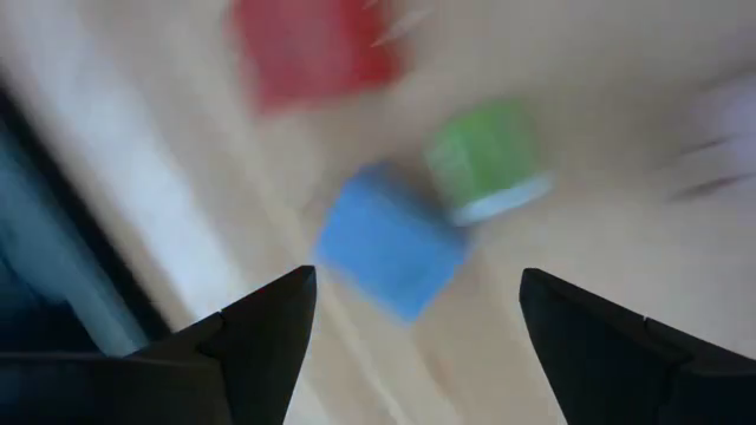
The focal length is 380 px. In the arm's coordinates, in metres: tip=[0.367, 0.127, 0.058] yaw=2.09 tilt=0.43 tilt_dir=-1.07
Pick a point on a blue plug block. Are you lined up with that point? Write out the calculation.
Blue plug block: pixel (390, 242)
Spot straight below the gripper: (468, 214)
Gap right in the picture ≈ -0.025 m
Gap up in the picture ≈ -0.007 m
Picture right, in the arm's axes = (cos(yaw), sin(yaw)) = (cos(2.09), sin(2.09)) = (-0.496, 0.868)
Picture up, in the arm's axes = (-sin(yaw), cos(yaw)) = (-0.868, -0.496)
Move = gap right · picture right + gap up · picture up = -0.025 · (-0.496, 0.868) + (-0.007) · (-0.868, -0.496) = (0.018, -0.018) m
New position = tip + move = (0.367, 0.127) + (0.018, -0.018) = (0.385, 0.109) m
Distance to move = √(0.018² + (-0.018)²) = 0.025 m
Lined up (within 0.02 m)? 0.025 ≥ 0.02, so no
